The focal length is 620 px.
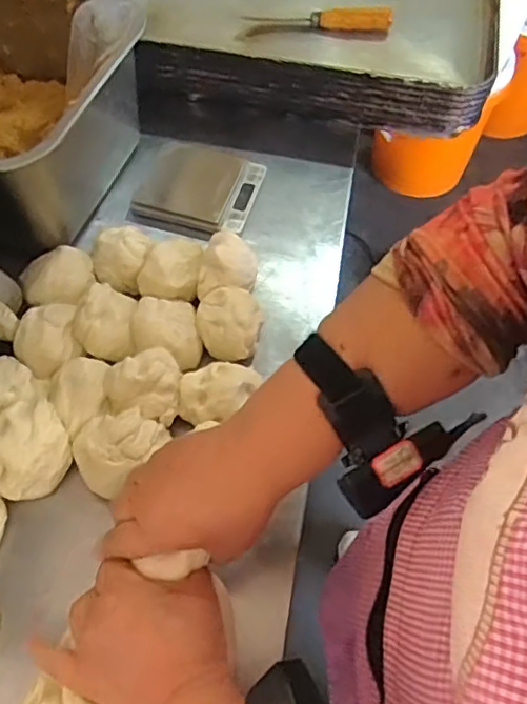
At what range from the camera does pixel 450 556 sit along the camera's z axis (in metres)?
0.397

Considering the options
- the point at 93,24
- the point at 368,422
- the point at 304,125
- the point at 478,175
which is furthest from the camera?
the point at 478,175

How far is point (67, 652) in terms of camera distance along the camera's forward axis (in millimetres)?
403

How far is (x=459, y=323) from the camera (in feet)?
1.100

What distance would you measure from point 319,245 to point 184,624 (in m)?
0.411

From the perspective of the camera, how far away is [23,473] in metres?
0.475

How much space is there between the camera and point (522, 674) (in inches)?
8.52

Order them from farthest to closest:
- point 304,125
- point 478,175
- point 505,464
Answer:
point 478,175 → point 304,125 → point 505,464

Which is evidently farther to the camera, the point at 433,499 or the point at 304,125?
the point at 304,125

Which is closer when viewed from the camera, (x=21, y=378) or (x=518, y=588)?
(x=518, y=588)

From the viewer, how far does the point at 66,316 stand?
555mm

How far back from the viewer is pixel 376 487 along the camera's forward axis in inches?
14.63

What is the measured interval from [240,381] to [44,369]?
0.172m

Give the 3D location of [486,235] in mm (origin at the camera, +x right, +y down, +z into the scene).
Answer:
(117, -62, 329)

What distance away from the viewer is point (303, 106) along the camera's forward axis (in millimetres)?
720

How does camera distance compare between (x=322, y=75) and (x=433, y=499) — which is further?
(x=322, y=75)

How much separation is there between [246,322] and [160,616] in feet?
0.840

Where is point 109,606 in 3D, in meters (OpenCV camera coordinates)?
(-0.094, 0.154, 0.376)

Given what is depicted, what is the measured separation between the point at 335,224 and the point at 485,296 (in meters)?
0.371

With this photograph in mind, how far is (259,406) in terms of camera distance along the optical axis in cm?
38.2

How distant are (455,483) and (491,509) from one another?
0.166 metres

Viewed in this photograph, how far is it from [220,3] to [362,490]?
0.658 meters

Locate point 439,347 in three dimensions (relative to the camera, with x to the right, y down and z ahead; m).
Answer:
(0.095, -0.003, 0.343)
